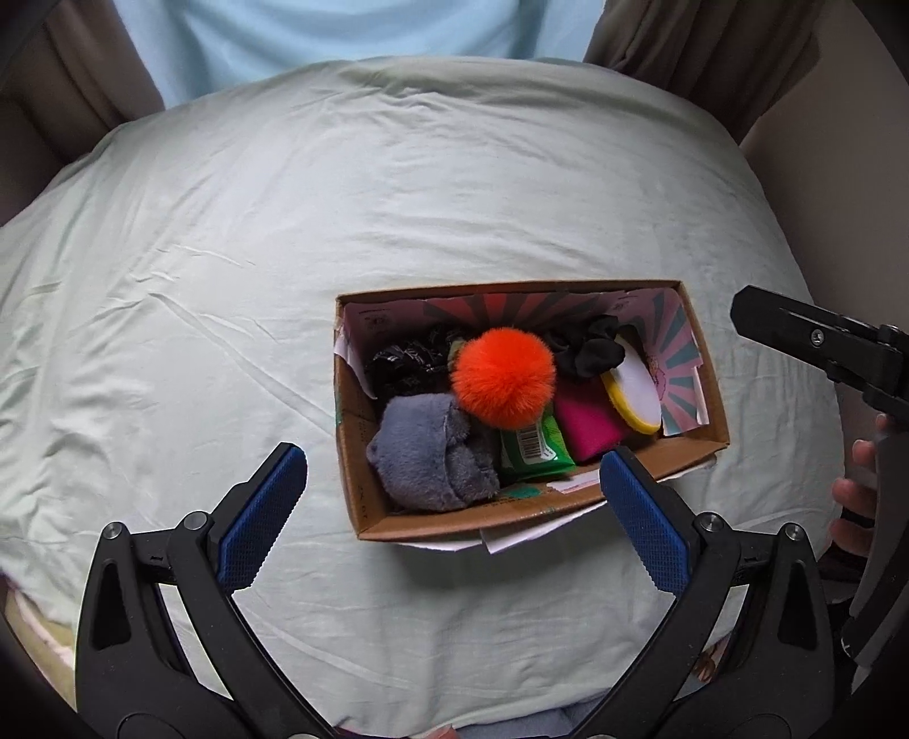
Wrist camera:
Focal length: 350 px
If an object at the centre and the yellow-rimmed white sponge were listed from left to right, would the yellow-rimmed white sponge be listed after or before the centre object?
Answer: after
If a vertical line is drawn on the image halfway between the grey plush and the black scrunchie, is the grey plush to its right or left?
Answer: left
